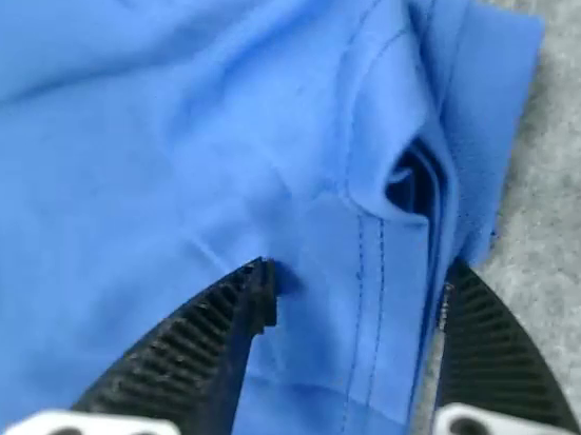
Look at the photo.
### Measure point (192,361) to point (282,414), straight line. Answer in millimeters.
approximately 61 millimeters

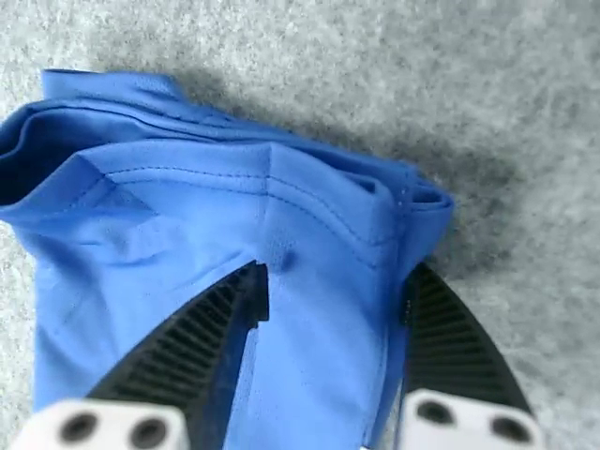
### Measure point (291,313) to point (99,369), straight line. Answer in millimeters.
approximately 97 millimeters

